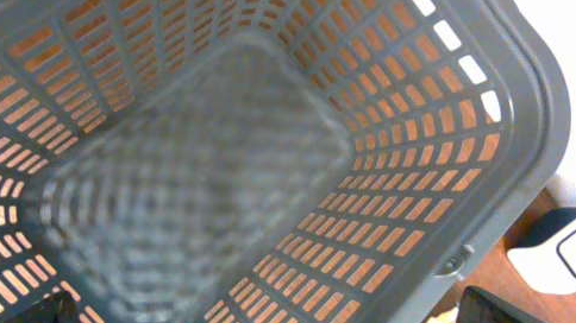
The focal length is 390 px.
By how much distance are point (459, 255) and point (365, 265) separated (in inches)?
2.96

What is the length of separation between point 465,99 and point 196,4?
251 mm

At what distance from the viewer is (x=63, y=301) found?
0.09m

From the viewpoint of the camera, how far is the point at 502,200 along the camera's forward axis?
267 mm

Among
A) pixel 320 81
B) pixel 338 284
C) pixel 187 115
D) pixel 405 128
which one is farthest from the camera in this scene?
pixel 320 81

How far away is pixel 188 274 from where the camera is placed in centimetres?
43.4

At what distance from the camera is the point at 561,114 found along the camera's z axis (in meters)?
0.28

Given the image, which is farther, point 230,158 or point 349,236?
point 230,158

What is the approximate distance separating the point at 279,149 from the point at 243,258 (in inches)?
5.54

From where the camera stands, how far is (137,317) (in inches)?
16.20

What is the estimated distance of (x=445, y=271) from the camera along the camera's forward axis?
249mm

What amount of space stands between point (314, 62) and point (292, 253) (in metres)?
0.23

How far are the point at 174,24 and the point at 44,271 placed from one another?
271mm

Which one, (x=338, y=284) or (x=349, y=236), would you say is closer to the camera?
(x=338, y=284)

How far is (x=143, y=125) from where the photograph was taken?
435mm

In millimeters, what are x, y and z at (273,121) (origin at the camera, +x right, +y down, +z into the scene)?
(-19, -50, 487)

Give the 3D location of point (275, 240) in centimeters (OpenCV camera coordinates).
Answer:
(-1.6, 9.5, 46.3)

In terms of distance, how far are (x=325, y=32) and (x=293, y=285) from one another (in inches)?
10.38

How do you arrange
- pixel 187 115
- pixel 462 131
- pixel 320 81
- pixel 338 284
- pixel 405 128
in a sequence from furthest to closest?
pixel 320 81 > pixel 187 115 > pixel 405 128 > pixel 462 131 > pixel 338 284

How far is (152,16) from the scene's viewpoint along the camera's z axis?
0.30 meters

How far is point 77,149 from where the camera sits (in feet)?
1.32

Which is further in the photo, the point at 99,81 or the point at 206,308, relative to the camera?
the point at 206,308

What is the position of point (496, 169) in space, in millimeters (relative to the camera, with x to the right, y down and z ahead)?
(155, 6, 293)
